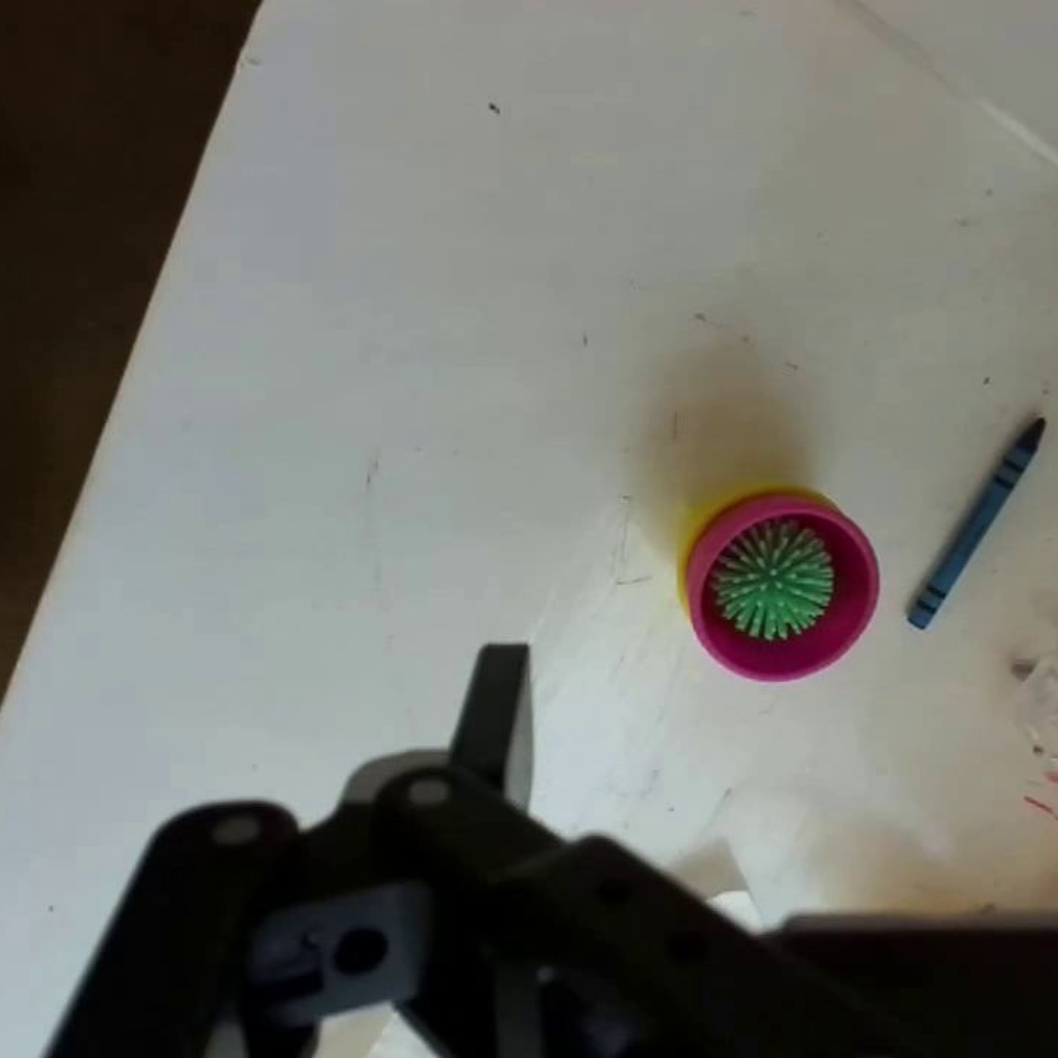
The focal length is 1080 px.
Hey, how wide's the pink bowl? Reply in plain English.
The pink bowl: about 5.9cm.

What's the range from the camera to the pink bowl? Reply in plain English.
That's 34.0cm.

